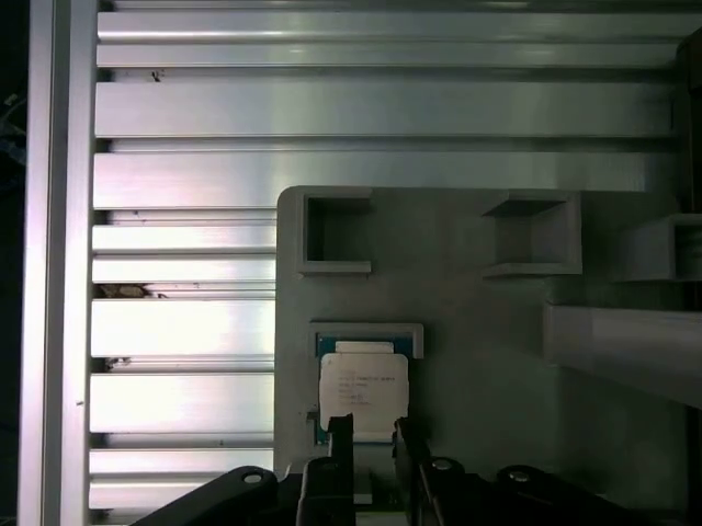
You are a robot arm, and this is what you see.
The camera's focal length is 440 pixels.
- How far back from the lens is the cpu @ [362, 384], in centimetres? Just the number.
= 21.1
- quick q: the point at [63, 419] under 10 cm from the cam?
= no
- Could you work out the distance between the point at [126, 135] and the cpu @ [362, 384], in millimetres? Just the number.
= 184
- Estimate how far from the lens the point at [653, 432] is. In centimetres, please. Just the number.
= 22.5
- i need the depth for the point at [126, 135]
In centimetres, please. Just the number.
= 23.5
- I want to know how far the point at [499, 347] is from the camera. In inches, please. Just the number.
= 8.9
